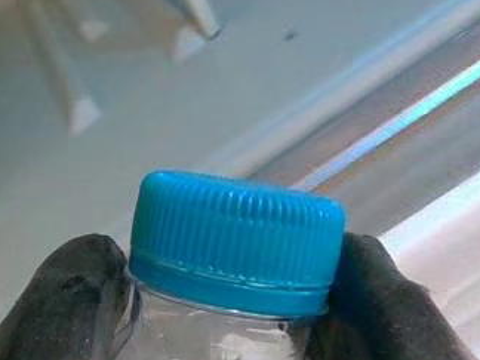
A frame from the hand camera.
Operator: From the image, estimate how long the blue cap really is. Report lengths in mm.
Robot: 29 millimeters
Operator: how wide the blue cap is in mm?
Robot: 17 millimeters
